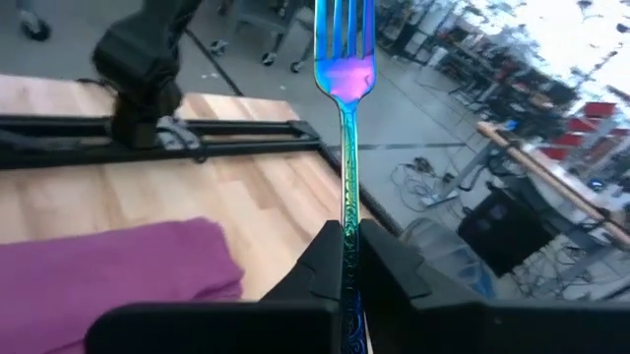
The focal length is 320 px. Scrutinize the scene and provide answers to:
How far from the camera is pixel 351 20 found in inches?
4.62

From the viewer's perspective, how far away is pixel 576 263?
2234 millimetres

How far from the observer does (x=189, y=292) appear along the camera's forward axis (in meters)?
0.329

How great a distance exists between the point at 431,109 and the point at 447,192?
227.0cm

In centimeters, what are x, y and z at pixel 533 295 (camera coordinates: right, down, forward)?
(162.9, 87.5, 237.6)

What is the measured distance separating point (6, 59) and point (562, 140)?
4729mm

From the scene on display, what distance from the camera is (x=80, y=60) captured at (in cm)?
191.8

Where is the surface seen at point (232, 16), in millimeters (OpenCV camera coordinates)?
(-753, -1464, 2836)

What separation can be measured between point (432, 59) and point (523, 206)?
3.503 meters

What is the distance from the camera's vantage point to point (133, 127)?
0.400 metres

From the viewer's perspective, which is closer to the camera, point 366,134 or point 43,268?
point 43,268

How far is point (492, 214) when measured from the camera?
7.782ft

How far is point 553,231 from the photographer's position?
2.148 metres

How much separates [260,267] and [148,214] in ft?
0.496

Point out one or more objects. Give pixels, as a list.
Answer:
- iridescent blue fork (344, 108)

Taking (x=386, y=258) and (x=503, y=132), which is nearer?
(x=386, y=258)

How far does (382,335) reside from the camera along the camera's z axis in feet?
0.238

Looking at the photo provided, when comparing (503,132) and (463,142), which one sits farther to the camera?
(463,142)
